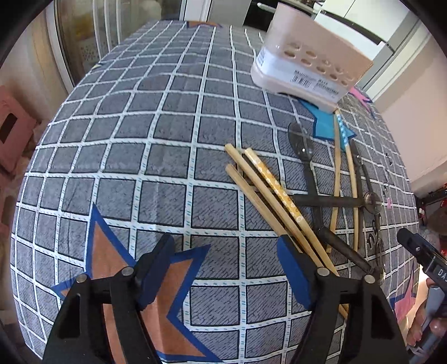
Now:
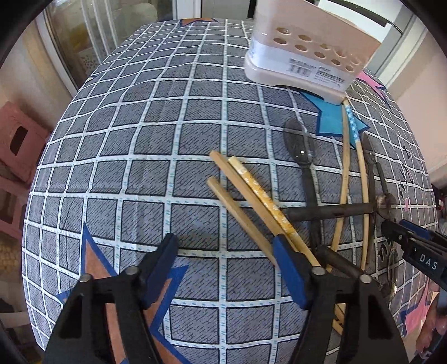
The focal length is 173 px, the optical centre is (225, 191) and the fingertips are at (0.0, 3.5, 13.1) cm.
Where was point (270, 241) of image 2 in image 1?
[281, 223]
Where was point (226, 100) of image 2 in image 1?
[237, 100]
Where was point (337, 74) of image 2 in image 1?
[333, 87]
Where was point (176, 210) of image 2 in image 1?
[198, 191]
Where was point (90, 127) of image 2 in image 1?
[101, 110]
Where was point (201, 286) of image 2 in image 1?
[223, 264]
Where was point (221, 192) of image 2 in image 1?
[238, 178]
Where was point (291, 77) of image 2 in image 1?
[293, 86]
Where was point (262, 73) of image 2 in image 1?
[269, 80]
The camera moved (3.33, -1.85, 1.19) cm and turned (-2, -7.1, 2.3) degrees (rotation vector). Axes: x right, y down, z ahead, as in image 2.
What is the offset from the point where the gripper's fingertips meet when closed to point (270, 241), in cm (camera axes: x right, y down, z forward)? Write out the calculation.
Same point in image 1: (281, 223)
Lens distortion: small
With the camera's turn undone = (281, 223) rotated by (2, 7.1, -2.3) degrees = (307, 215)
Parallax in x = 307 - 270 = 37 px
Pixels from centre = 307 - 225 = 82 px
Depth = (focal length × move right - pixels from centre × move ahead) / parallax = (173 × 3.33 - 82 × 1.19) / 37 = (576.09 - 97.58) / 37 = 478.51 / 37 = 12.9 cm
Right of the camera ≈ 3.5 cm
Down from the camera ≈ 3.9 cm
Offset = (right, down, depth) - fingertips = (3.5, 3.9, 12.9) - (0.0, 3.5, 13.1) = (3.5, 0.4, -0.2) cm
Between the fingers? maybe
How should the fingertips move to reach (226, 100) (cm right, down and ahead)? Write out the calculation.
Same point in image 1: (237, 100)
Lens distortion: too large to triangulate
Depth ≈ 17.1 cm
Right of the camera ≈ 0.1 cm
Down from the camera ≈ -9.9 cm
Offset = (right, down, depth) - fingertips = (0.1, -9.9, 17.1) - (0.0, 3.5, 13.1) = (0.1, -13.4, 4.0) cm
Between the fingers? no
